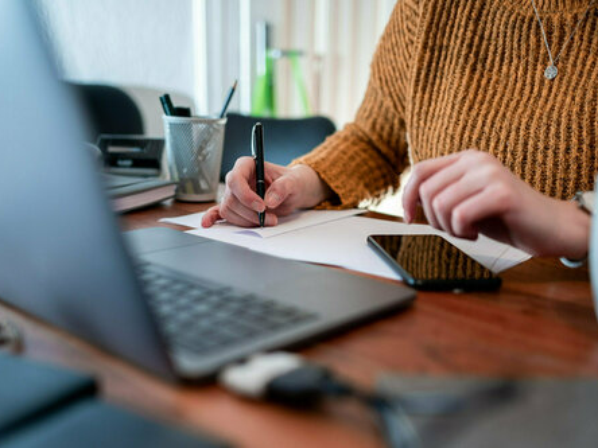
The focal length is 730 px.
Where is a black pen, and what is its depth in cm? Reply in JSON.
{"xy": [259, 167], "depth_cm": 76.5}
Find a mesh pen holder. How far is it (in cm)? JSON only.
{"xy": [194, 155], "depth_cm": 88.6}
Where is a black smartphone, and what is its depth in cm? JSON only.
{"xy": [433, 263], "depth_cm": 56.9}
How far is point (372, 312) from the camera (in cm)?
45.3
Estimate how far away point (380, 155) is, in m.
1.003
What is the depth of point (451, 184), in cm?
54.6
